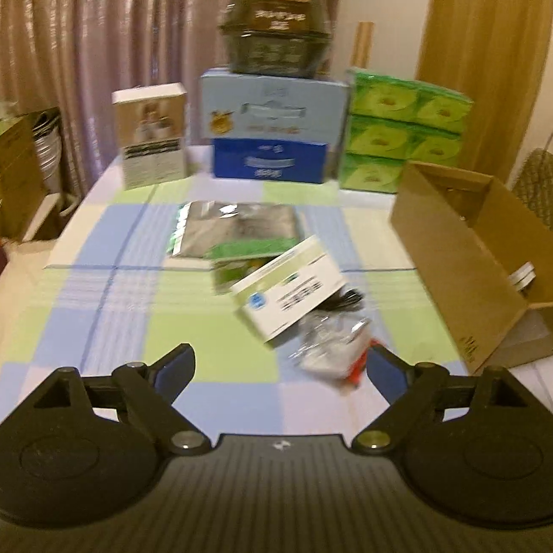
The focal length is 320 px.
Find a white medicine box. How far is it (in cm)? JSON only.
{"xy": [288, 289], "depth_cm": 34.6}
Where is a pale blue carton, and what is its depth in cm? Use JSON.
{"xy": [273, 106], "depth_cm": 51.7}
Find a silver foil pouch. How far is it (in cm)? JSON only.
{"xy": [238, 227], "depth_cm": 42.1}
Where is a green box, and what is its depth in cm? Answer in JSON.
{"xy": [241, 255], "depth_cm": 37.4}
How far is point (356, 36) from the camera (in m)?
0.901
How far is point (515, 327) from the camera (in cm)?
25.7
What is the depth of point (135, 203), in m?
0.519
